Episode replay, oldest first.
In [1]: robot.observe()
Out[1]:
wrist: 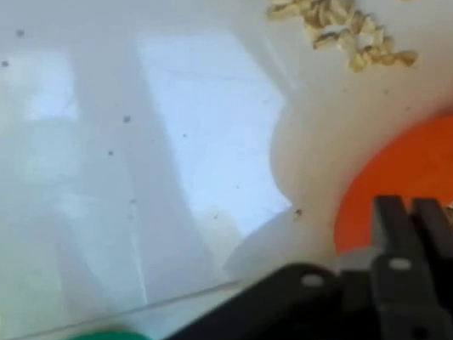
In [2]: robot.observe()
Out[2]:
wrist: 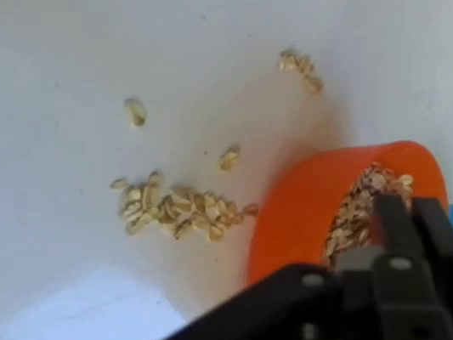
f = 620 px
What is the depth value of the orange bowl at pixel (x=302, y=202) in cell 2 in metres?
0.268m.
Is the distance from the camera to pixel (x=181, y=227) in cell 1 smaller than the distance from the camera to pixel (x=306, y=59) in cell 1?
Nope.
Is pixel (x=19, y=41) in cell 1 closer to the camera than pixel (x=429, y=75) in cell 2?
Yep.
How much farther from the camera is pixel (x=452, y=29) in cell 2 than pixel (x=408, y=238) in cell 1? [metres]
0.255m.
